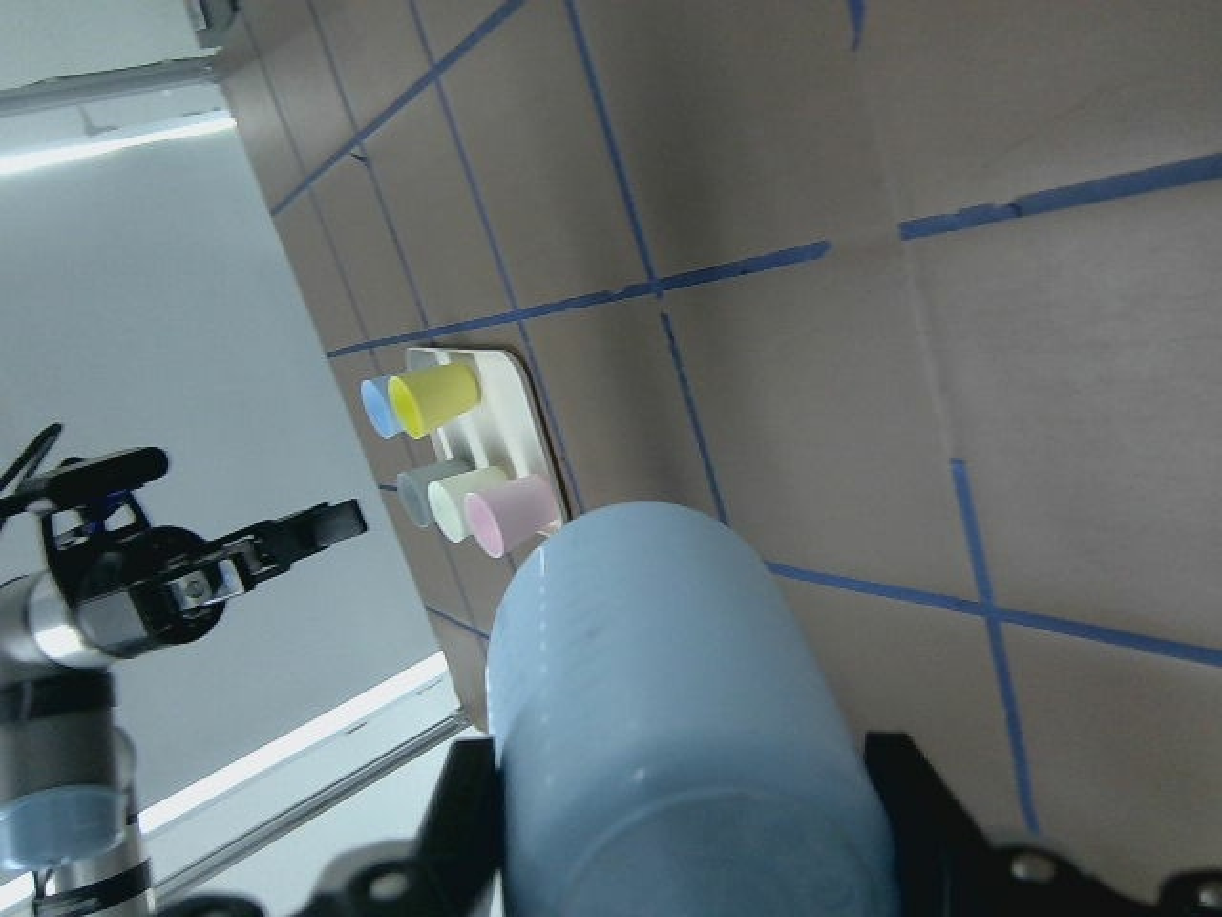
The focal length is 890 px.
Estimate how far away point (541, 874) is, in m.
0.117
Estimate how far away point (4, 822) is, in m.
0.532
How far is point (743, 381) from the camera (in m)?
0.656
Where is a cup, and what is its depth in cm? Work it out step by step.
Pixel: (506, 514)
Edges: (469, 530), (557, 503)
Apparent size = sqrt((557 - 469)^2 + (530 - 503)^2) = 92 px
Actual size: about 10.4 cm
Depth = focal length * actual size / apparent size = 890 * 10.4 / 92 = 100.6 cm
